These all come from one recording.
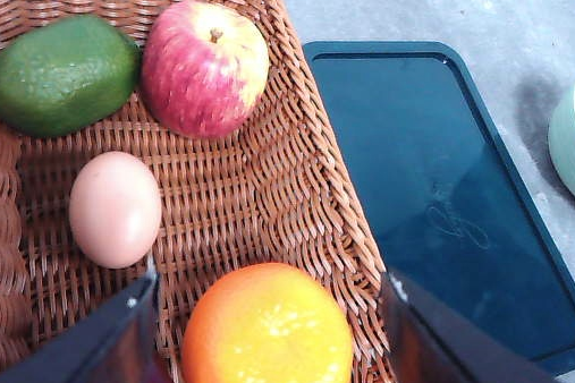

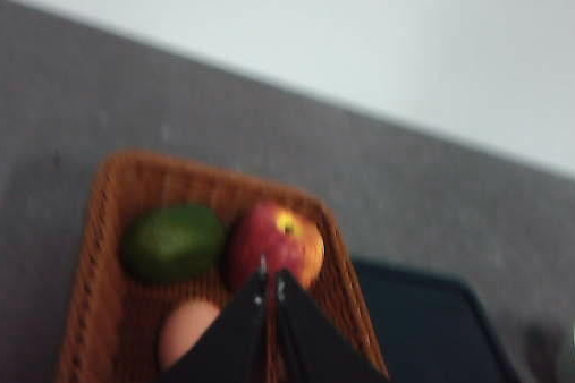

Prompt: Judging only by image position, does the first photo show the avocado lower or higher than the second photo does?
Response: higher

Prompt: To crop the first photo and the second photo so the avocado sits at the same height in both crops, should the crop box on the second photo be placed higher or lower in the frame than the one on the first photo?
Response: lower

